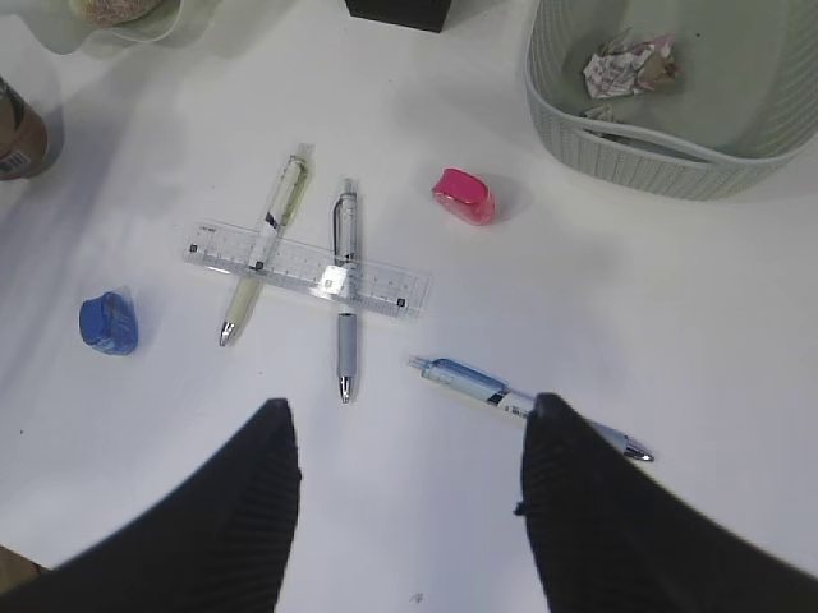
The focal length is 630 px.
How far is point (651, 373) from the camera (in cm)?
36.6
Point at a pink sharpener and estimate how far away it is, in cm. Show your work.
Position in the image: (462, 192)
Endpoints: (440, 179), (492, 213)
Span in the image = sqrt((492 - 440)^2 + (213 - 179)^2) = 62 px
Actual span: about 3.9 cm
Depth = focal length * actual span / span in the image = 630 * 3.9 / 62 = 39.6 cm
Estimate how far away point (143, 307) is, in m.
0.436
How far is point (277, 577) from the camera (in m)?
0.104
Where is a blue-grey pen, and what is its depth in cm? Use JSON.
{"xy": [458, 377], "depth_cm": 37.7}
